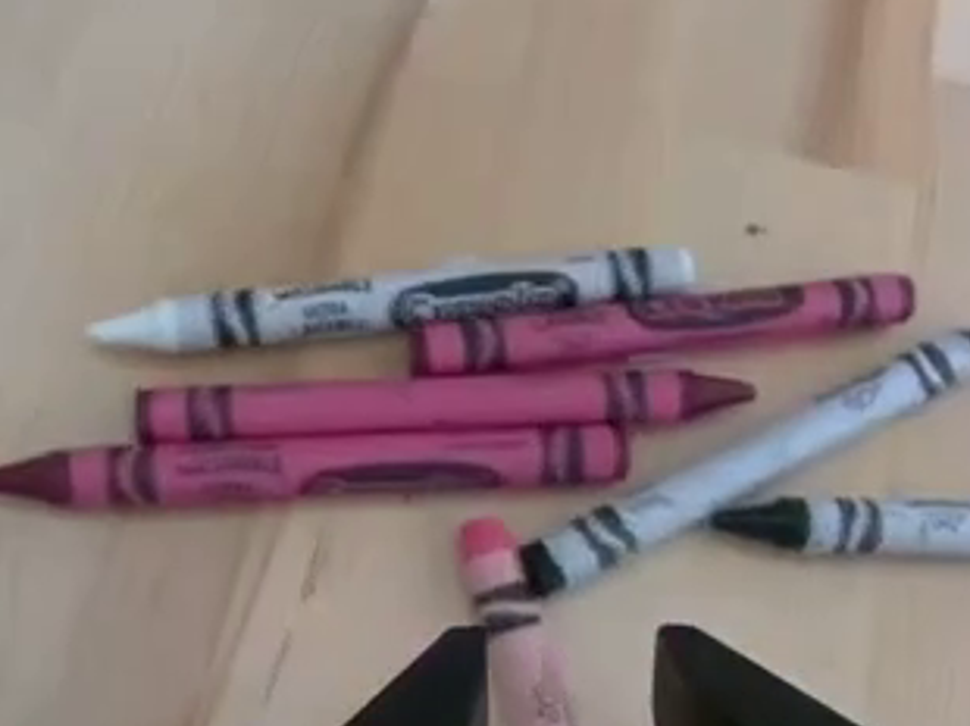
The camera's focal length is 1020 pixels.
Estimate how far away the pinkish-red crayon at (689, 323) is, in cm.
16.4
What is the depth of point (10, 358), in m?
0.149
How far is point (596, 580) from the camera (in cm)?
14.9
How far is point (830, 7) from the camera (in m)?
0.187
